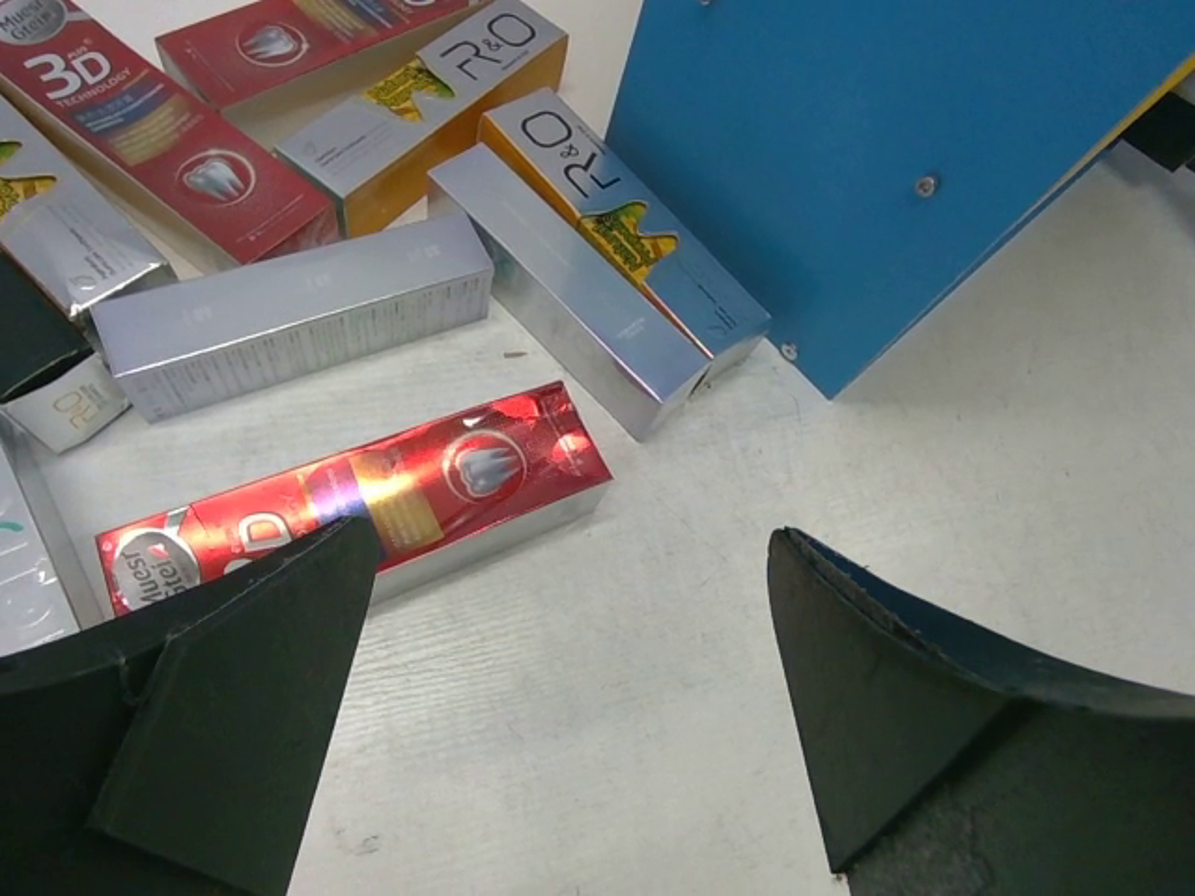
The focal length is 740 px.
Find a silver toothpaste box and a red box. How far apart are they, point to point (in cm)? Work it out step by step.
Silver toothpaste box: at (587, 316), depth ≈ 34.9 cm
Red box: at (139, 131), depth ≈ 34.4 cm
Offset in the image plane ≈ 23.0 cm
Depth offset = 34.9 - 34.4 = 0.5 cm
Total distance = √(offset in the image plane² + depth offset²) = √(23.0² + 0.5²) = 23.0 cm
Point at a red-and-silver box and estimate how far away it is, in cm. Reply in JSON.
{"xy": [271, 64], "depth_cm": 37.6}
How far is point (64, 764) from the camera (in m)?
0.063
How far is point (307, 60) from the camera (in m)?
0.382
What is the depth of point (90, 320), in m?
0.302
